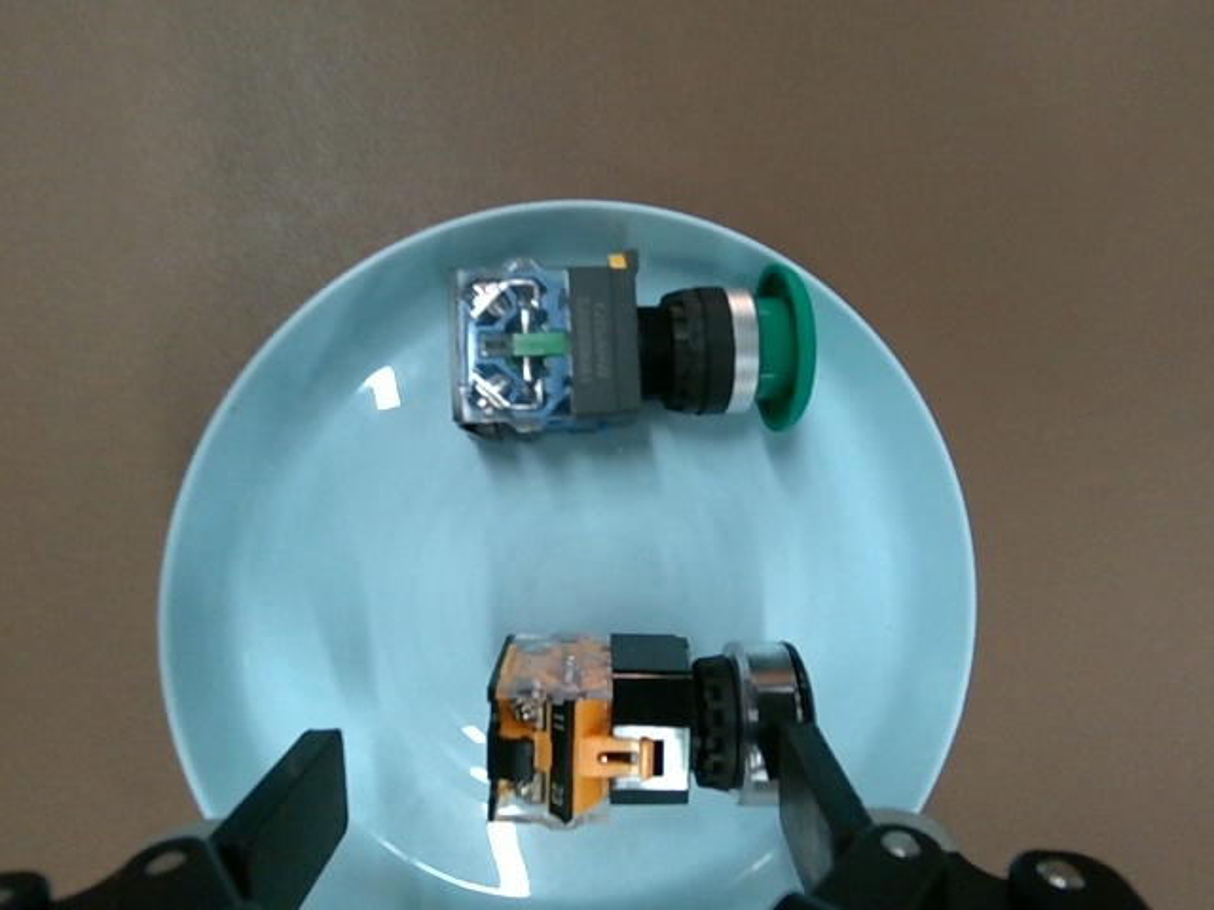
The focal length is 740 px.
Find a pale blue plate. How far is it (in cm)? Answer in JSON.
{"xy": [285, 626], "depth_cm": 17.0}
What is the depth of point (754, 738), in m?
0.152
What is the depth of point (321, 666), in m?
0.172
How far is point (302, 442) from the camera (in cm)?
17.1
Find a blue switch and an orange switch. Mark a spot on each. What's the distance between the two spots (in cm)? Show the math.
Blue switch: at (588, 351), depth: about 15.5 cm
Orange switch: at (607, 749), depth: about 14.7 cm
Gap in the image plane: about 8.1 cm
Depth gap = 15.5 - 14.7 = 0.8 cm
Straight-line distance = sqrt(gap in the image plane^2 + depth gap^2) = sqrt(8.1^2 + 0.8^2) = 8.1 cm
